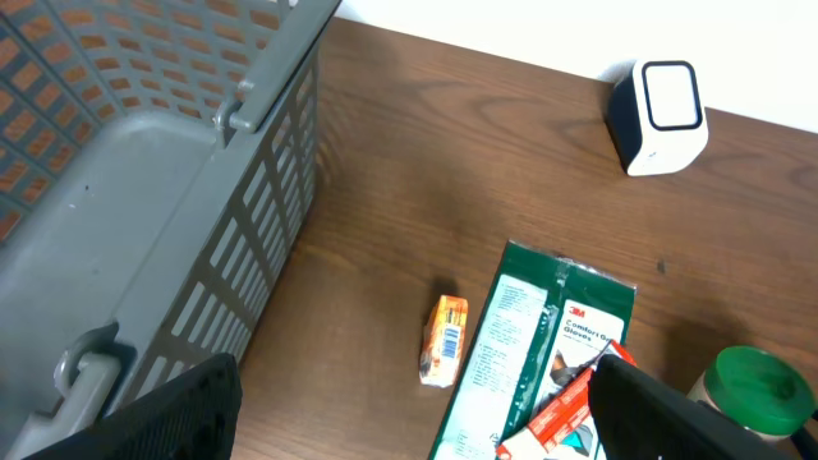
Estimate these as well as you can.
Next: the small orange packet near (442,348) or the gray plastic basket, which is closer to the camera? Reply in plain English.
The small orange packet is the nearer one.
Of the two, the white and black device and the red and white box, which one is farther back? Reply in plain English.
The white and black device is deeper.
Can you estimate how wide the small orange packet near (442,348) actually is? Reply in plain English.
Somewhere near 0.036 m.
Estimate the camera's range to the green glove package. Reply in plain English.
Around 0.414 m.
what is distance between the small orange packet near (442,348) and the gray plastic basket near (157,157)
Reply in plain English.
Just about 0.347 m.
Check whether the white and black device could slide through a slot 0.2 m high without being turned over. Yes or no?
Yes
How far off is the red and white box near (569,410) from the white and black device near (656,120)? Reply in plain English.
The distance is about 0.339 m.
